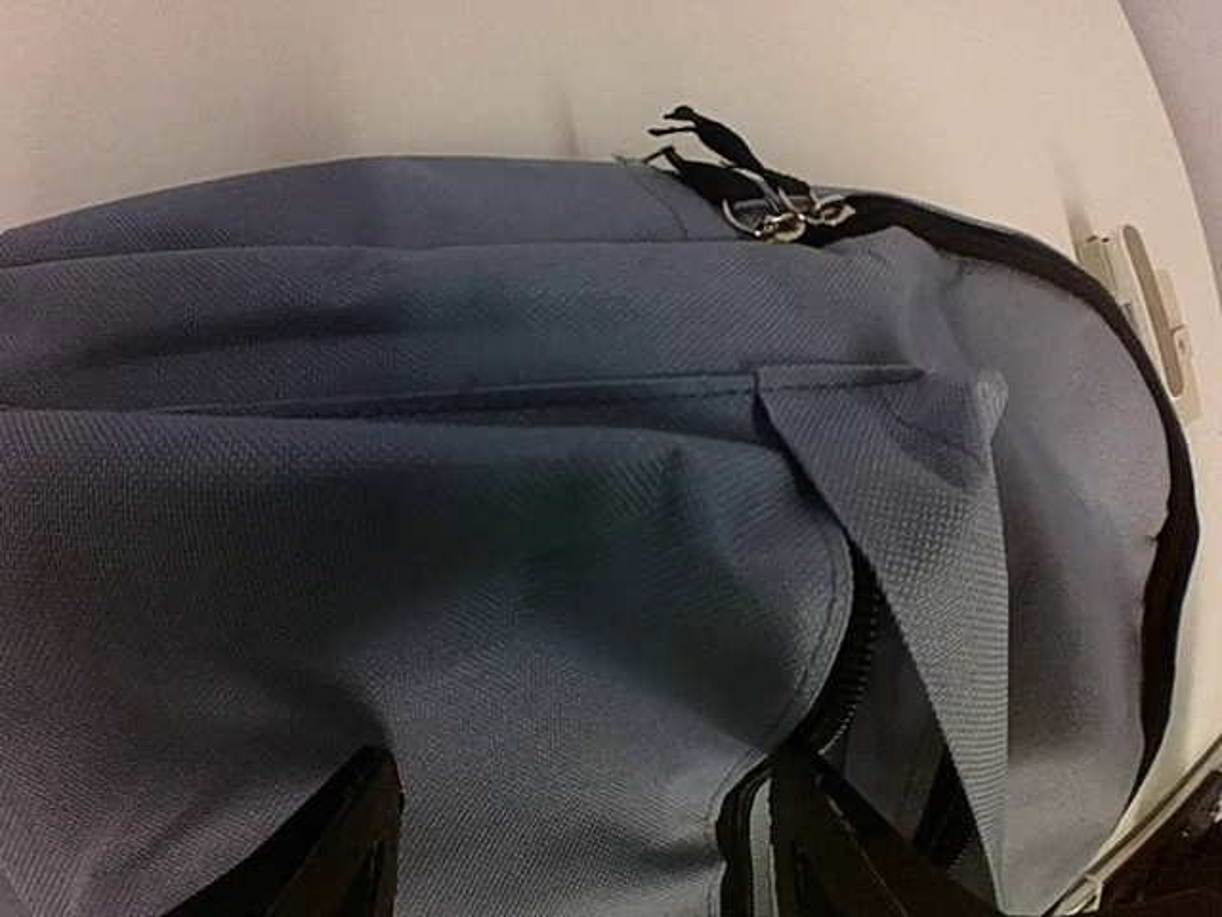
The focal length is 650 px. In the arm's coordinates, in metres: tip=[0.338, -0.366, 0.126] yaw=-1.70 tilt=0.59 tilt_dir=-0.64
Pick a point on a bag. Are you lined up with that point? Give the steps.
Bag: at (642, 516)
Spot straight below the gripper: (570, 741)
Gap right in the picture ≈ 0.006 m
Gap up in the picture ≈ 0.041 m
Picture right, in the arm's axes = (cos(yaw), sin(yaw)) = (cos(-1.70), sin(-1.70)) = (-0.129, -0.992)
Picture up, in the arm's axes = (-sin(yaw), cos(yaw)) = (0.992, -0.129)
Move = gap right · picture right + gap up · picture up = 0.006 · (-0.129, -0.992) + 0.041 · (0.992, -0.129) = (0.040, -0.011) m
New position = tip + move = (0.338, -0.366) + (0.040, -0.011) = (0.378, -0.377) m
Length of the move = √(0.040² + (-0.011)²) = 0.041 m
Lined up (within 0.02 m)? 0.041 ≥ 0.02, so no
